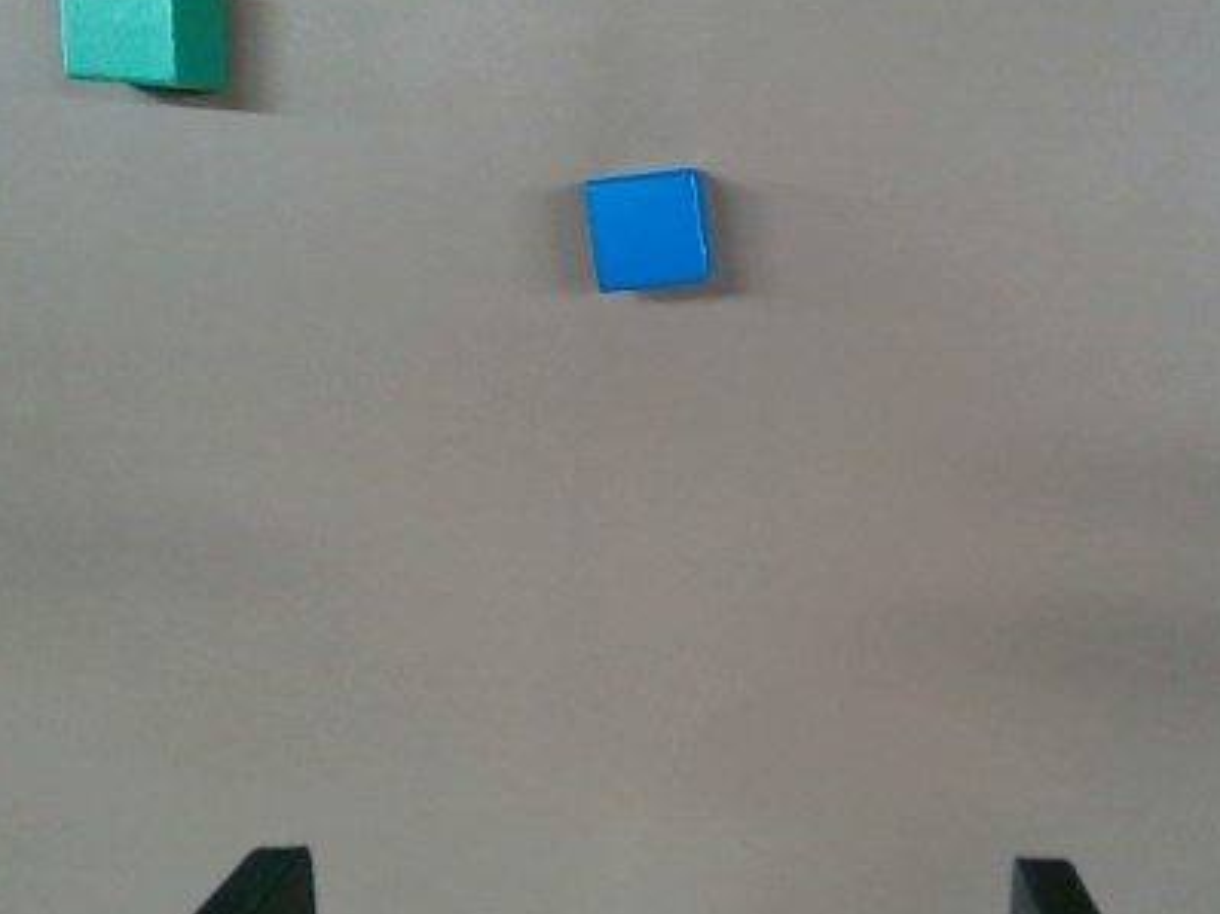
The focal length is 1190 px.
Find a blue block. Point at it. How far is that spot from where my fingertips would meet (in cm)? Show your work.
Where the fingertips would meet: pixel (676, 884), depth ≈ 16.4 cm
Blue block: pixel (646, 218), depth ≈ 52.0 cm
Ahead = object depth - fingertip depth = 52.0 - 16.4 = 35.6 cm
Right of the fingertips ≈ -3.6 cm
Down from the fingertips ≈ -16.3 cm
Straight-line distance = √(ahead² + right² + down²) = √(35.6² + (-3.6)² + (-16.3)²) = 39.3 cm
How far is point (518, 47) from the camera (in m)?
0.548
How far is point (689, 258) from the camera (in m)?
0.524
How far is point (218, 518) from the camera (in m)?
0.605
